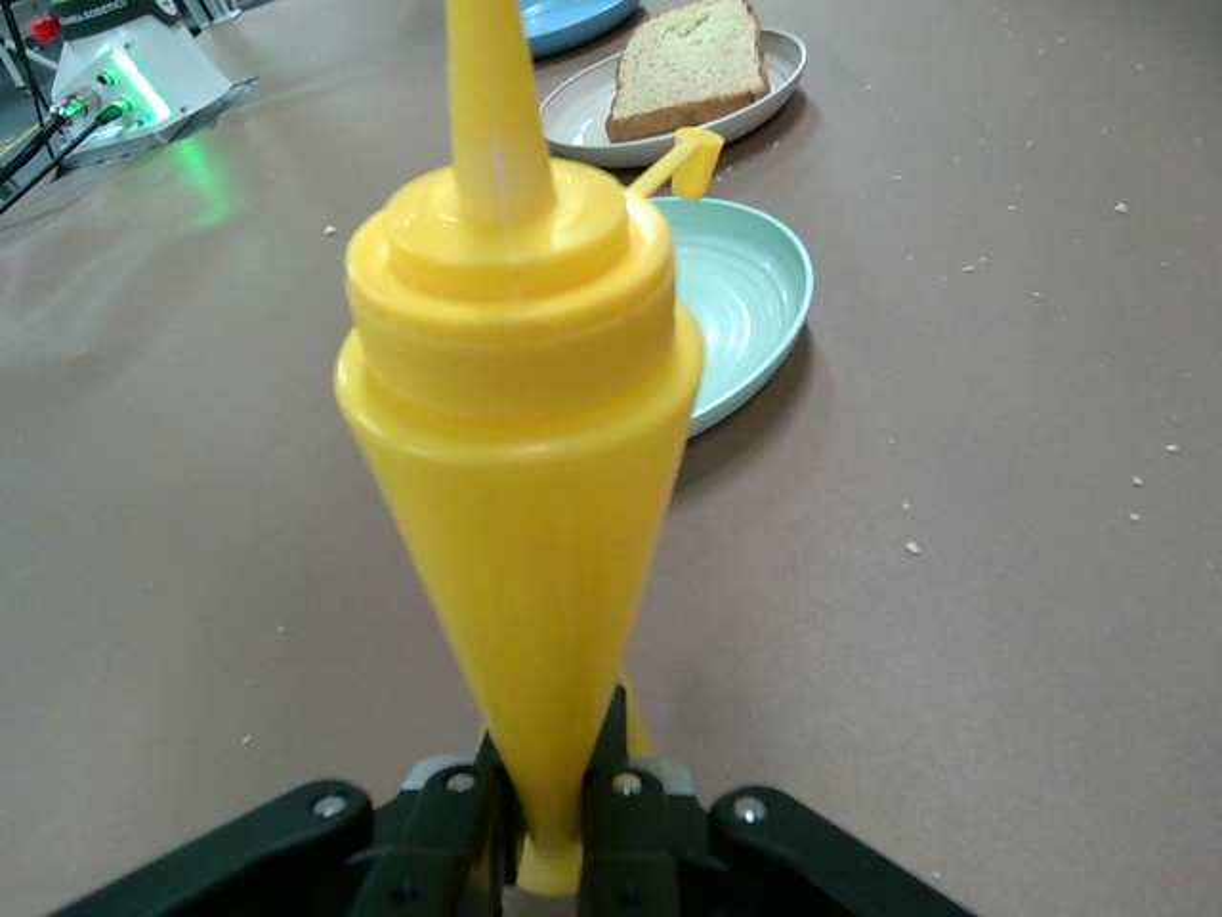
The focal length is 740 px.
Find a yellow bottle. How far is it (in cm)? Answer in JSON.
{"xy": [520, 367], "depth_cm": 6.8}
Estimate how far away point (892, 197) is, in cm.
40.0
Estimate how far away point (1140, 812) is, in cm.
18.0
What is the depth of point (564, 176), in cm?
7.6
